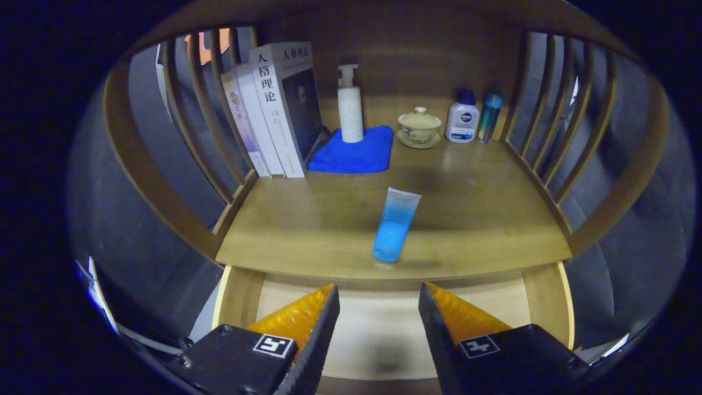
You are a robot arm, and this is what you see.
**Estimate the camera's range to the drawer at [378, 333]. (Unit: cm) Format: JSON**
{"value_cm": 25}

**Could you work out the distance between the slim teal bottle at [490, 117] and the surface at [330, 175]? (Unit: cm) Format: JSON**
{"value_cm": 37}

**Checking: how far is the white pump bottle from my camera right now? (Unit: cm) Format: JSON**
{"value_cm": 36}

**Which one is more distant from the lens: the blue tube or the surface at [484, 140]? Format: JSON**
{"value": "surface at [484, 140]"}

